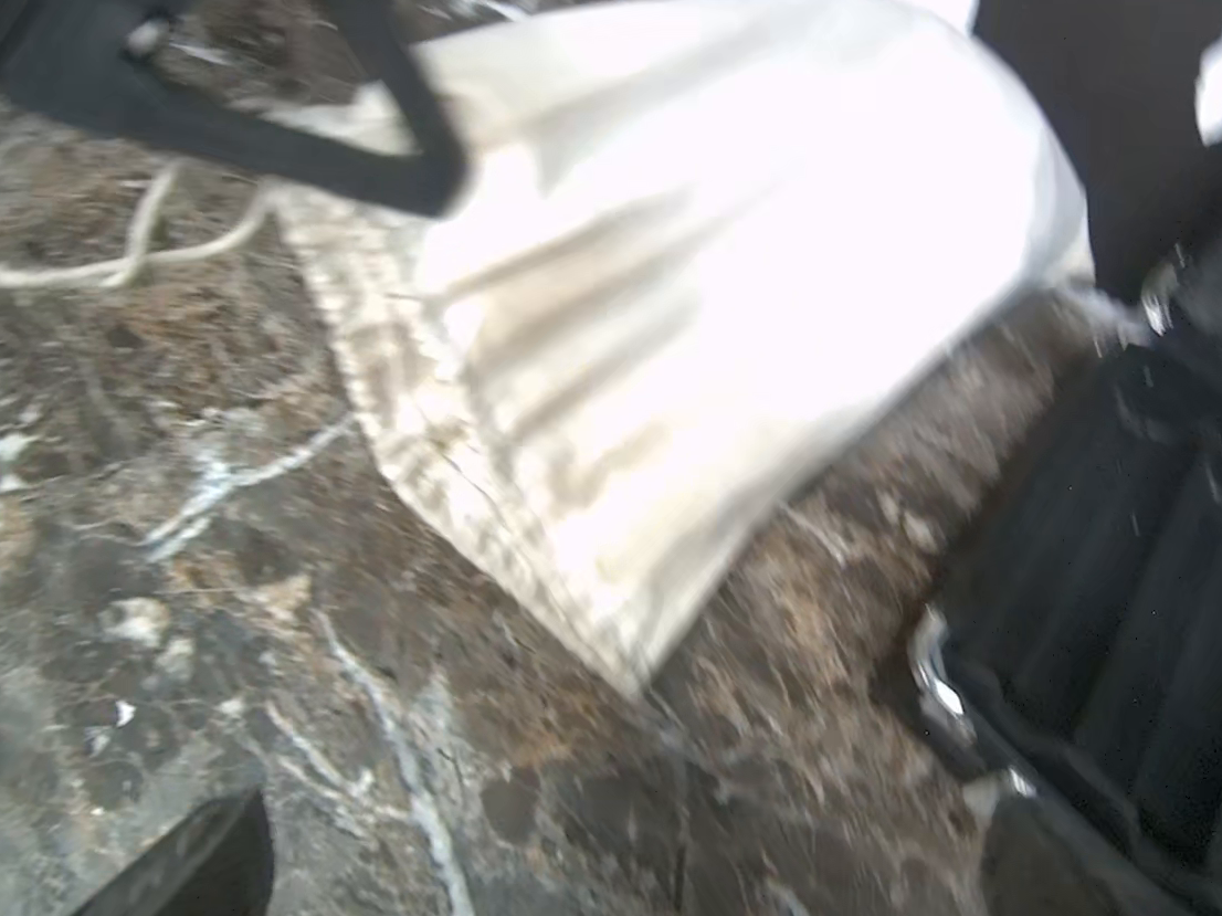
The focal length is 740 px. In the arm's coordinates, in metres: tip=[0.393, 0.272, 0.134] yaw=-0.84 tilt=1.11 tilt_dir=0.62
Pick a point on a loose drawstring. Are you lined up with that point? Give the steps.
Loose drawstring: at (130, 260)
Where the gripper would land if lowered straight down: (517, 908)
Error right in the picture ≈ -0.152 m
Error up in the picture ≈ 0.175 m
Picture right, in the arm's axes = (cos(yaw), sin(yaw)) = (cos(-0.84), sin(-0.84)) = (0.667, -0.745)
Picture up, in the arm's axes = (-sin(yaw), cos(yaw)) = (0.745, 0.667)
Move = error right * picture right + error up * picture up = -0.152 * (0.667, -0.745) + 0.175 * (0.745, 0.667) = (0.029, 0.230) m
Goal = tip + move = (0.393, 0.272) + (0.029, 0.230) = (0.422, 0.502) m
Distance to move = sqrt(0.029^2 + 0.230^2) = 0.232 m
Lined up (within 0.02 m)? 0.232 >= 0.02, so no
